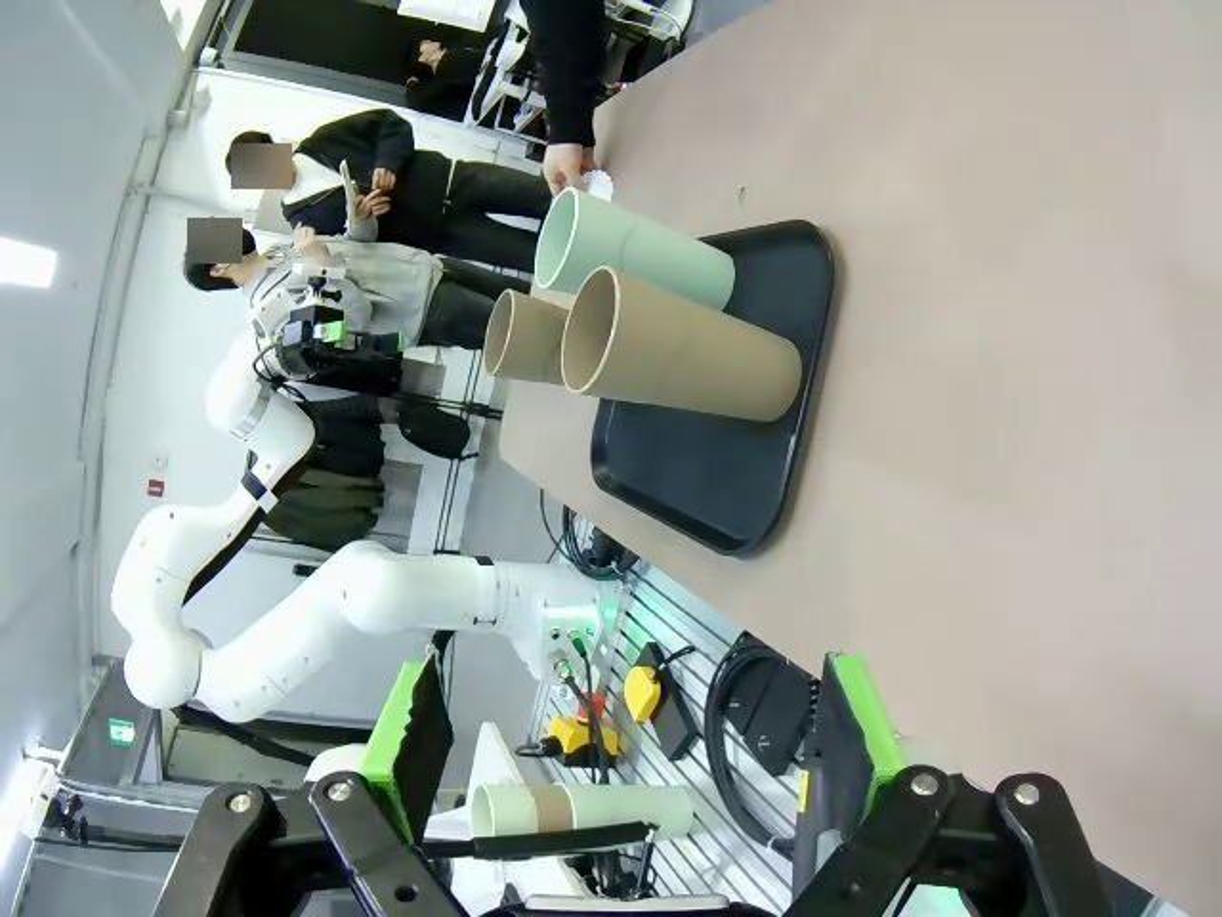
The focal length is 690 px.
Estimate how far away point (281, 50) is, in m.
3.350
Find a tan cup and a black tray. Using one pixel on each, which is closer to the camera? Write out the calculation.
Tan cup: at (642, 344), depth ≈ 42.1 cm
Black tray: at (711, 476), depth ≈ 57.6 cm
Compare the depths: 42.1 < 57.6
Closer: tan cup
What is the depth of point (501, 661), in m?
3.562
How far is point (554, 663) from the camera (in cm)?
100.0
